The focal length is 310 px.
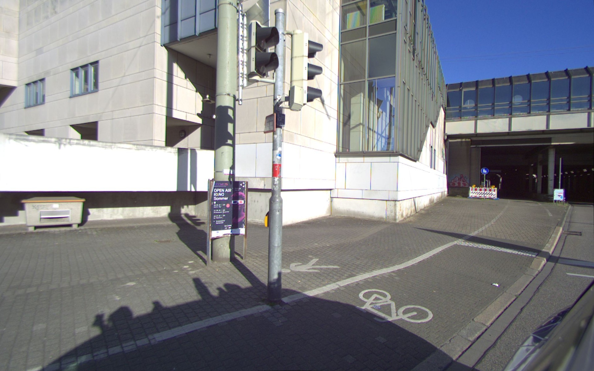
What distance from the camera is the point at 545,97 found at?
23709 millimetres

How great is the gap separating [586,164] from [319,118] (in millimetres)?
55171

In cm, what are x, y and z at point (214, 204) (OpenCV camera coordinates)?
(-121, 33, 471)

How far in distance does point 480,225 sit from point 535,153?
3968cm

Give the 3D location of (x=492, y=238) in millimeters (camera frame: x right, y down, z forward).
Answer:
(5362, 1456, 8260)

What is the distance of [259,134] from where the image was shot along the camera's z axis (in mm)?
9049

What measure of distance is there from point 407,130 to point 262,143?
19.2 ft

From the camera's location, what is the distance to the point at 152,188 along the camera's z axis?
846 cm

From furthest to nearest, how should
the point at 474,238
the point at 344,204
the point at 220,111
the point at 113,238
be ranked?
1. the point at 344,204
2. the point at 474,238
3. the point at 113,238
4. the point at 220,111

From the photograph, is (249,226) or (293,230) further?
(249,226)

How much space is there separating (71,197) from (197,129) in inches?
275

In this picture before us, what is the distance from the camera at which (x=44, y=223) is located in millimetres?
7246

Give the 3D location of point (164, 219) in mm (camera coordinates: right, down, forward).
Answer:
(-3896, 1100, 9297)

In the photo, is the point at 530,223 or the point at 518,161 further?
the point at 518,161

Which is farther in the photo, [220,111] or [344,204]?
[344,204]

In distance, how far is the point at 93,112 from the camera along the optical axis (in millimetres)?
13693

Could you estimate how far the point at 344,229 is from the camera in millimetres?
8269

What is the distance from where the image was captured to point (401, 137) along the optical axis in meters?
10.8

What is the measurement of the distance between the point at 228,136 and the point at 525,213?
16.6 meters

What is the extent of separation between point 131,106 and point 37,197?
6.00m

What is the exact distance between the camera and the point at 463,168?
33.0m

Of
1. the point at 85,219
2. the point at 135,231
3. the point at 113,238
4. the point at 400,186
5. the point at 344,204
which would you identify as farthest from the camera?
the point at 344,204

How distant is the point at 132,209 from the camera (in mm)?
9447
